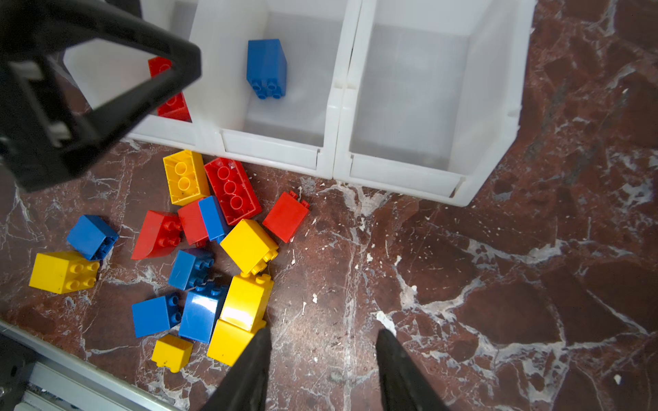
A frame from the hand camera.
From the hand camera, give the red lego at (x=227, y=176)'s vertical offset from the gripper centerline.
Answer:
0.4 centimeters up.
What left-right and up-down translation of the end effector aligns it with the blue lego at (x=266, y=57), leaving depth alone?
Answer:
5.0 centimeters to the left, 10.7 centimeters up.
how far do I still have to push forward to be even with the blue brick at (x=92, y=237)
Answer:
15.2 centimeters.
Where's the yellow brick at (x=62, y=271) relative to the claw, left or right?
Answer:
Left.
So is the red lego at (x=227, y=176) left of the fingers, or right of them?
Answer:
Left.
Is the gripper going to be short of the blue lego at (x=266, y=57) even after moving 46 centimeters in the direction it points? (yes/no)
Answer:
No.
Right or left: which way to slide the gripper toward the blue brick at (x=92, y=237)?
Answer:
Left.
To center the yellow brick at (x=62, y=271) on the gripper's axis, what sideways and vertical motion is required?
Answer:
25.9 centimeters to the left, 7.3 centimeters down.
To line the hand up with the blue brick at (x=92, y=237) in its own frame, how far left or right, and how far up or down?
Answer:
24.5 centimeters to the left, 5.4 centimeters down.
